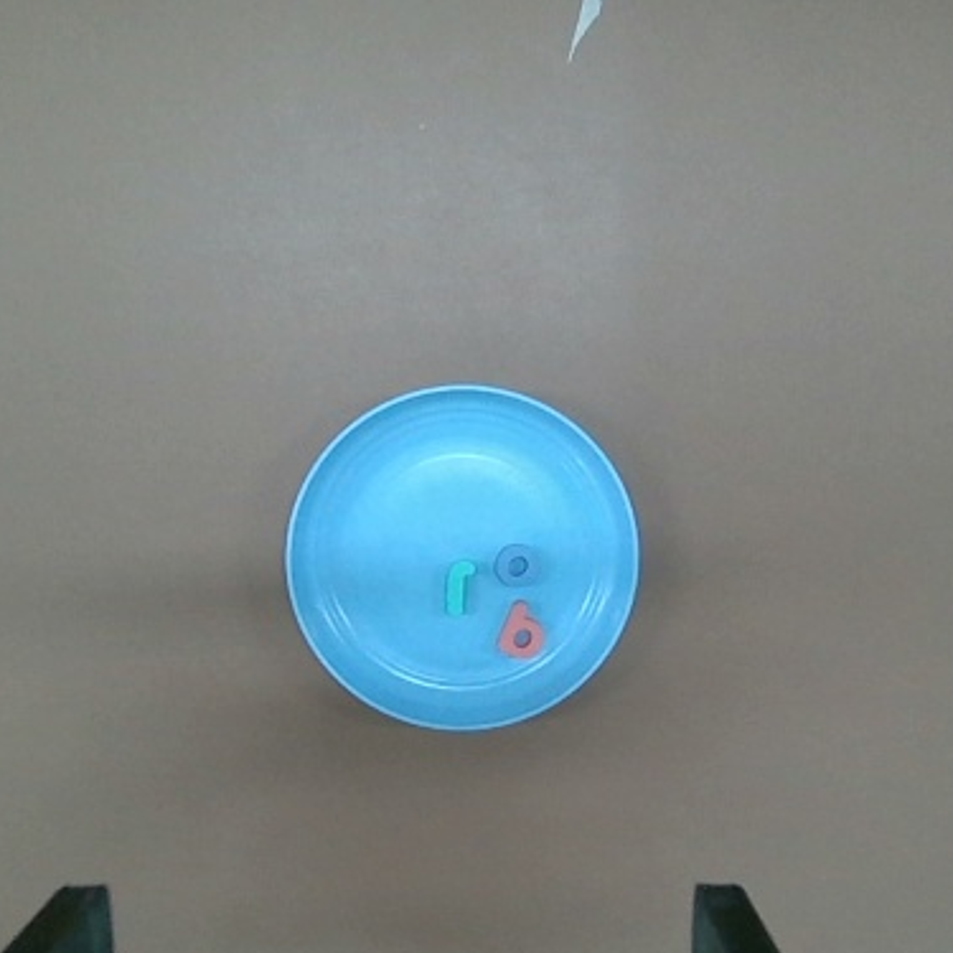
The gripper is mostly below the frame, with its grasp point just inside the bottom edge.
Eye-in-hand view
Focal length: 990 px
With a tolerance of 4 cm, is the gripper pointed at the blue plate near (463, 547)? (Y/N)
Y
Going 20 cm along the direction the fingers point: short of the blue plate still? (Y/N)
Y
